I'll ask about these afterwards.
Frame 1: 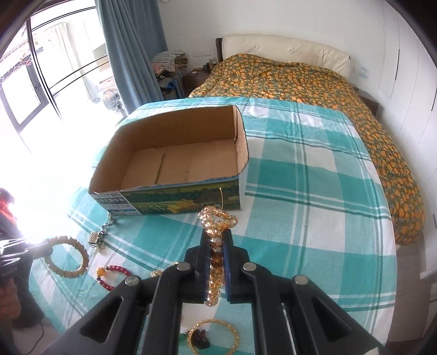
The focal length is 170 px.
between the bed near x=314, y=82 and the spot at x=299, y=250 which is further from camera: Farther: the bed near x=314, y=82
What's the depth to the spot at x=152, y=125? Around 13.4 inches.
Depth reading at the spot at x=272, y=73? Close to 55.1 inches.
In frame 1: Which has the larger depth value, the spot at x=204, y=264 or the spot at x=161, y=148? The spot at x=161, y=148 is farther.
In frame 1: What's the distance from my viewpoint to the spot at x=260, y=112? Its depth is about 18.3 inches.
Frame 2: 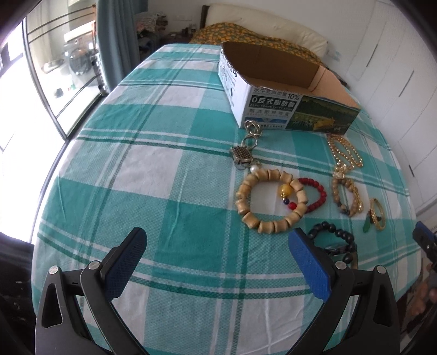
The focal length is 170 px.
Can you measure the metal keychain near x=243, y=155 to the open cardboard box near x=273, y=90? Around 4.0 inches, point to point.
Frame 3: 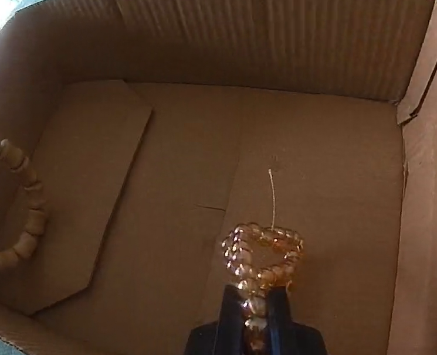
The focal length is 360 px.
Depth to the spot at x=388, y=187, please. I'd estimate 7.7 inches.
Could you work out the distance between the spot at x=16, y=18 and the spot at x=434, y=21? roughly 10.7 inches
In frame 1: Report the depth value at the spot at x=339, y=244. Looks like 8.2 inches.
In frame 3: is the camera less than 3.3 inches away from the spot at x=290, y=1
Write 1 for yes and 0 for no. 0
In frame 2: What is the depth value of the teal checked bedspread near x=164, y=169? Maybe 8.1 inches.
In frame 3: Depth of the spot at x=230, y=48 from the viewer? The depth is 8.6 inches.
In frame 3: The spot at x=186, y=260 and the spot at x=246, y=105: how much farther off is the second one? I'd say 1.8 inches.
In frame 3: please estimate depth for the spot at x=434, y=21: About 5.9 inches.
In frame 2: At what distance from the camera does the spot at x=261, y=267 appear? That's 6.2 inches.
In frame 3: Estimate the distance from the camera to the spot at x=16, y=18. Roughly 8.6 inches.
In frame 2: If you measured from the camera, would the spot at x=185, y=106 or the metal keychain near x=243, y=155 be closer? Going with the metal keychain near x=243, y=155.
